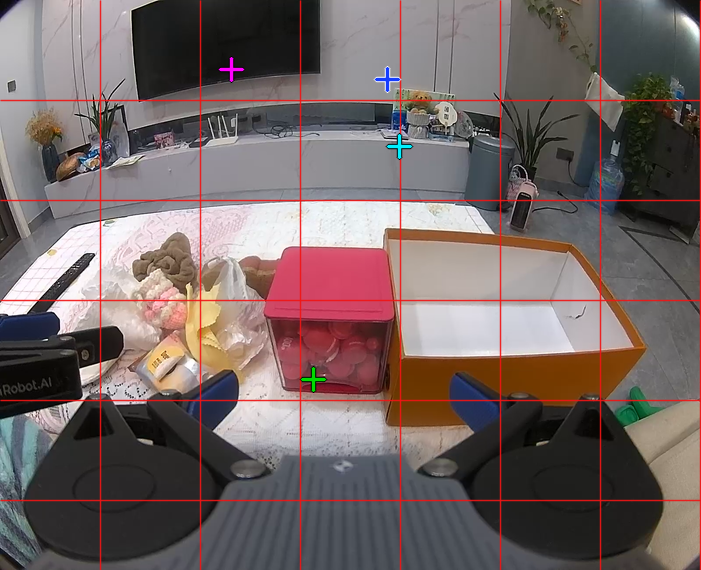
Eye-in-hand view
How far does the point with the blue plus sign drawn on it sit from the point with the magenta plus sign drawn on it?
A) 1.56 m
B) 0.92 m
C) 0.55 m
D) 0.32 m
B) 0.92 m
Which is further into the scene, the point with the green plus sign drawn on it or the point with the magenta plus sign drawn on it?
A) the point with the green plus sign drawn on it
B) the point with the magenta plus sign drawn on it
B) the point with the magenta plus sign drawn on it
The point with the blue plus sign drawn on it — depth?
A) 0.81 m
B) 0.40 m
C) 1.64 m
C) 1.64 m
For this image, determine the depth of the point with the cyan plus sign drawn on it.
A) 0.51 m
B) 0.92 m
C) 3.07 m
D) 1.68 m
D) 1.68 m
